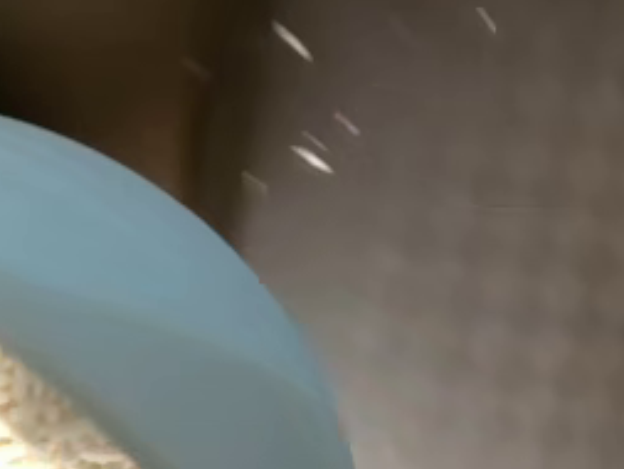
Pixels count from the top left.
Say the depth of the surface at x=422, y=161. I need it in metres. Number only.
0.218

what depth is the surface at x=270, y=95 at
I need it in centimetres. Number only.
21.3

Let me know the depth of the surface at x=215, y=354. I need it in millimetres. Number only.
81

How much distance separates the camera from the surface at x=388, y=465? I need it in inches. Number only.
9.1

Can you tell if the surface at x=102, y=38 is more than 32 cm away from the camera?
Nope

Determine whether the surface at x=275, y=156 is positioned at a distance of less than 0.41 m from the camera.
Yep

